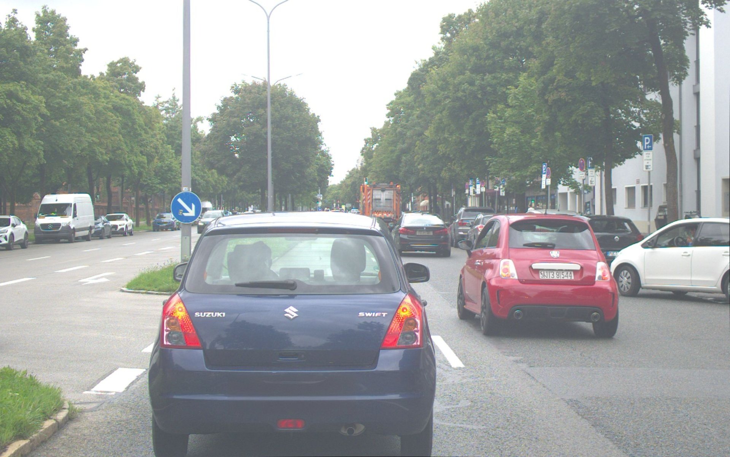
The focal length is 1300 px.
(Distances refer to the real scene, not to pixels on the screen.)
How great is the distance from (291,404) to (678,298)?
17.3 meters

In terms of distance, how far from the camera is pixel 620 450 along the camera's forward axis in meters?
8.27

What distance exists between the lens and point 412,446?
717 centimetres

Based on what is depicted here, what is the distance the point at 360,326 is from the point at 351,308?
0.40 ft

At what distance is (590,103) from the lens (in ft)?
124

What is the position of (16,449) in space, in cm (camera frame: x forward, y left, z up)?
(767, 204, -132)

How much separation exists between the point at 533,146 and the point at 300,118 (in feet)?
84.1

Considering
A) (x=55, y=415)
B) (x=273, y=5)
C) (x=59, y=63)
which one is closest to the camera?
(x=55, y=415)

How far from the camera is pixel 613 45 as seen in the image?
104 feet

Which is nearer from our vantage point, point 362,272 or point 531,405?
point 362,272

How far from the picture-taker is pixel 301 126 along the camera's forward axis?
74.3m

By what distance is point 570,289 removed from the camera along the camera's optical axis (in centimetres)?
1461

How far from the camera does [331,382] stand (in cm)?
711

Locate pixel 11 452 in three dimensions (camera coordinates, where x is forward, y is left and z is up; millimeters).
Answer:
(7569, 2037, -1316)

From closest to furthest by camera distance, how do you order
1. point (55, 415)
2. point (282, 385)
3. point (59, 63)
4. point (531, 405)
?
point (282, 385), point (55, 415), point (531, 405), point (59, 63)

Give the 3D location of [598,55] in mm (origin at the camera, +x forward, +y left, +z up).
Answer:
(33520, -6060, 4312)

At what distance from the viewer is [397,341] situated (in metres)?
7.22

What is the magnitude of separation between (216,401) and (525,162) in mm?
45736

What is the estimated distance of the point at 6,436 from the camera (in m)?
7.56

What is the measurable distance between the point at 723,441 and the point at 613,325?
19.4ft

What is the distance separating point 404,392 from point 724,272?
52.6 feet

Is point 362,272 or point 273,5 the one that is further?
point 273,5

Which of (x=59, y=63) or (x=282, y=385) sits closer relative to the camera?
(x=282, y=385)
